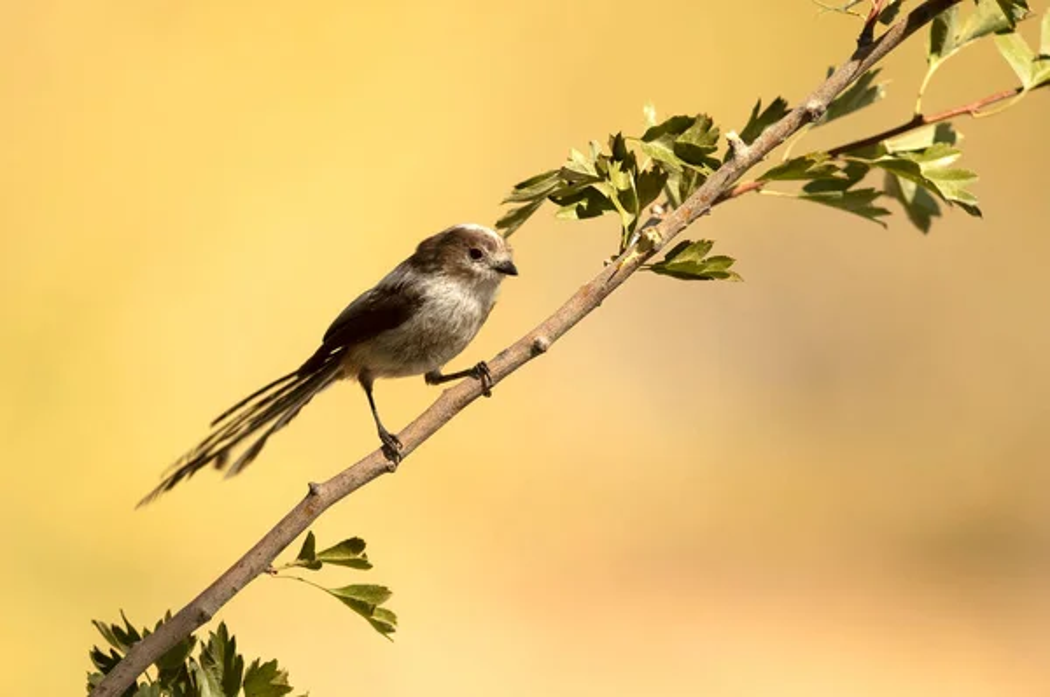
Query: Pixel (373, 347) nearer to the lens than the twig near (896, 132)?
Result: No.
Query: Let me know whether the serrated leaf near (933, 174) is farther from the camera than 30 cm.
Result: Yes.
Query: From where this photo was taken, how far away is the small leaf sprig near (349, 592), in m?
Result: 0.540 m.
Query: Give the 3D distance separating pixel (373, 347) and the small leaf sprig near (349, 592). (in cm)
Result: 28.8 cm.
